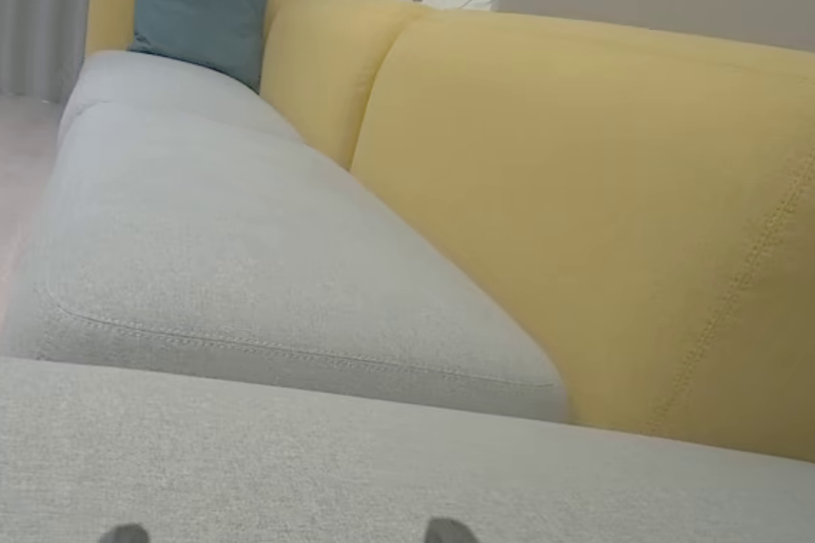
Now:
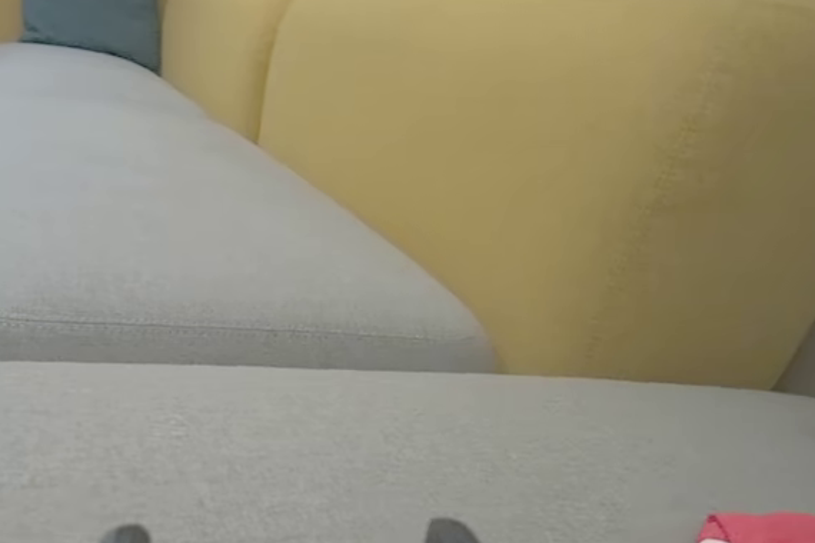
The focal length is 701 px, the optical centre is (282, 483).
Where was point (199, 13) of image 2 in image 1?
[303, 38]
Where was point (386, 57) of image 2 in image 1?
[489, 104]
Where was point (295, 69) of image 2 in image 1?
[395, 103]
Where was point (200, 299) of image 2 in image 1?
[299, 325]
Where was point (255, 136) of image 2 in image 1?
[348, 163]
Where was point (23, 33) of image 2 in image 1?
[132, 42]
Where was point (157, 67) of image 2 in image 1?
[257, 86]
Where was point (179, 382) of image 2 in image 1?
[287, 405]
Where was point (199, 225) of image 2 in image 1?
[300, 252]
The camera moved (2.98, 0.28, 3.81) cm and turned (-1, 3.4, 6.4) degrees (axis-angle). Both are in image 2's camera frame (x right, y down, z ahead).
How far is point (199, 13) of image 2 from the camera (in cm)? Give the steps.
In image 1: (303, 38)
Lens distortion: too large to triangulate
Depth: about 193.7 cm
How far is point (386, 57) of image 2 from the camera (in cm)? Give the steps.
In image 1: (489, 104)
Lens distortion: small
Corrected for the turn = (489, 104) rotated by (1, -3.4, -6.4) degrees = (403, 75)
Disparity in y = 75 - 57 = 18 px
Pixels from centre = 75 - 483 = -408 px
Depth = (focal length * move down - pixels from centre * move ahead) / disparity = (701 * 0.28 - (-408) * 3.81) / 18 = (196.28 - (-1554.48)) / 18 = 1750.76 / 18 = 97.3 cm
